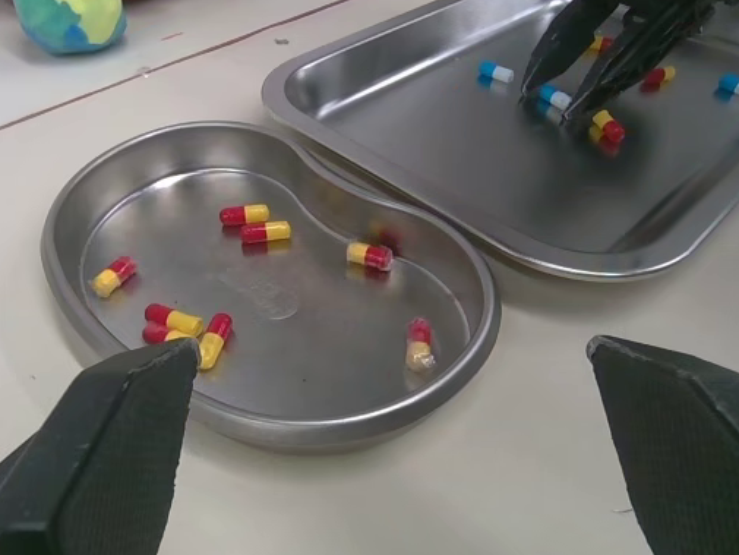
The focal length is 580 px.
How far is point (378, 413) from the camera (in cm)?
15.4
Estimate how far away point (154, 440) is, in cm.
8.2
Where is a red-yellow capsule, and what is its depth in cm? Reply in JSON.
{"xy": [120, 270], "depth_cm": 21.5}
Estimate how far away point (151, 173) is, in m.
0.253
